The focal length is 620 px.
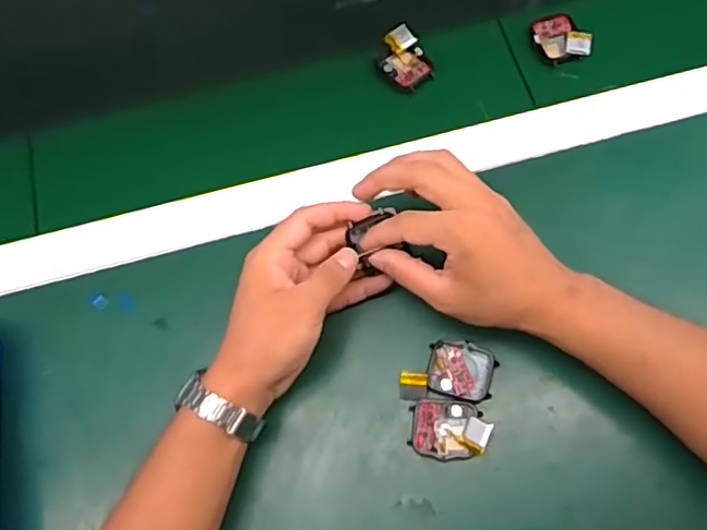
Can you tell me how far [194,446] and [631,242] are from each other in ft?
1.136

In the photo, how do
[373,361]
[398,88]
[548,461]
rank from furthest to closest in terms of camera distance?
[398,88], [373,361], [548,461]

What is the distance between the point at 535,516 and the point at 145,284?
323mm

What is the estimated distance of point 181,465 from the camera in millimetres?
368

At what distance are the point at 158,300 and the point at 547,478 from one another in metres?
0.304

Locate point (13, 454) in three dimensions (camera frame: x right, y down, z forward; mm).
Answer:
(-222, 124, 424)

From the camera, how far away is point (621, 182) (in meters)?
0.480

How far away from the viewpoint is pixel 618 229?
0.473m

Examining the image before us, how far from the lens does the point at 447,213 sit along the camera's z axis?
14.54 inches

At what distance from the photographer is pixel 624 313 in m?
0.367

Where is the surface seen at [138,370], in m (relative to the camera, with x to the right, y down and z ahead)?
(-0.152, 0.075, 0.452)

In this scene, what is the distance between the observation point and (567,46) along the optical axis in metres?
0.499

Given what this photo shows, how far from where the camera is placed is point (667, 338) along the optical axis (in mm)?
354

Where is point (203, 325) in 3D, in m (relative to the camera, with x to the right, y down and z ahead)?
(-0.110, 0.045, 0.467)

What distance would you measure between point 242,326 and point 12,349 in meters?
0.185

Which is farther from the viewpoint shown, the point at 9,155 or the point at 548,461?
the point at 9,155

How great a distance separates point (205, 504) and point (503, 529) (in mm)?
187

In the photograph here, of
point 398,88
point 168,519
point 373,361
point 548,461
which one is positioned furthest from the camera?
point 398,88

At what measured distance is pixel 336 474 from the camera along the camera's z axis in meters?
0.415

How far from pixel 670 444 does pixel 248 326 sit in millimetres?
281

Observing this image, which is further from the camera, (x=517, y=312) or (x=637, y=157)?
(x=637, y=157)

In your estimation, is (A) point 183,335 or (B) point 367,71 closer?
(A) point 183,335

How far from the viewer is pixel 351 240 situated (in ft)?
1.373
